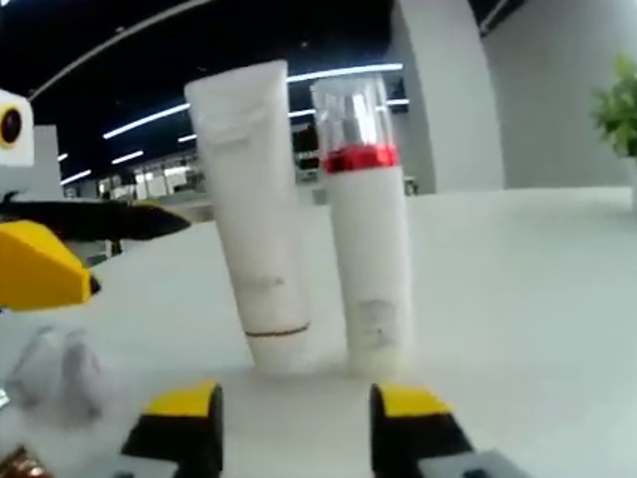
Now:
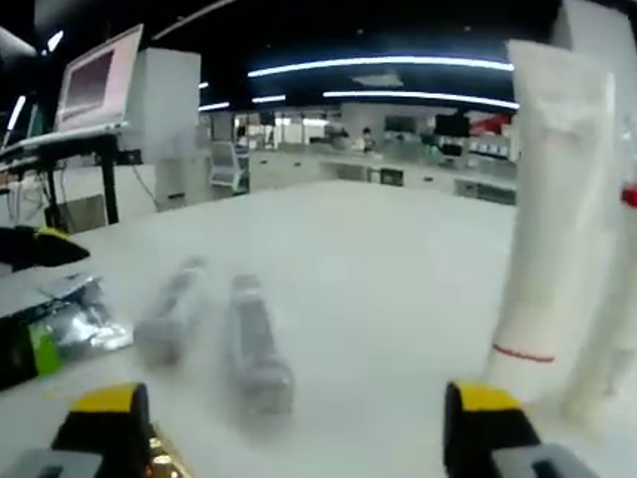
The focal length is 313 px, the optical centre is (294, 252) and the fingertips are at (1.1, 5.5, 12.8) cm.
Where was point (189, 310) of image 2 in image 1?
[40, 365]
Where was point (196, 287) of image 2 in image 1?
[44, 347]
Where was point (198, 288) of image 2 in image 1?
[46, 348]
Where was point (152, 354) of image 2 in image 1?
[21, 401]
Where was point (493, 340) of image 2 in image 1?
[244, 329]
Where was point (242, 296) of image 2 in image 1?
[71, 343]
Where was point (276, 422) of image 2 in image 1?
[97, 420]
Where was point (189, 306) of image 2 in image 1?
[39, 362]
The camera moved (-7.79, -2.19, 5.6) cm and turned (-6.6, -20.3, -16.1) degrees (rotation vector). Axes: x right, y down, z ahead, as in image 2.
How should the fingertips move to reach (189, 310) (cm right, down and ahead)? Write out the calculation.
Same point in image 1: (40, 365)
Lens distortion: too large to triangulate
Depth ≈ 19.2 cm
Right of the camera ≈ -6.8 cm
Down from the camera ≈ 3.8 cm
From the fingertips = (right, down, depth) - fingertips = (-6.8, 3.8, 19.2) - (1.1, 5.5, 12.8) = (-7.9, -1.7, 6.4) cm
Between the fingers? no
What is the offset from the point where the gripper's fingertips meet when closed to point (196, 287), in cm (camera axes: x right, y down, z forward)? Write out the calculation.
Same point in image 1: (44, 347)
Lens distortion: too large to triangulate
Depth ≈ 21.6 cm
Right of the camera ≈ -7.0 cm
Down from the camera ≈ 2.5 cm
From the fingertips = (right, down, depth) - fingertips = (-7.0, 2.5, 21.6) - (1.1, 5.5, 12.8) = (-8.1, -3.0, 8.8) cm
Between the fingers? no
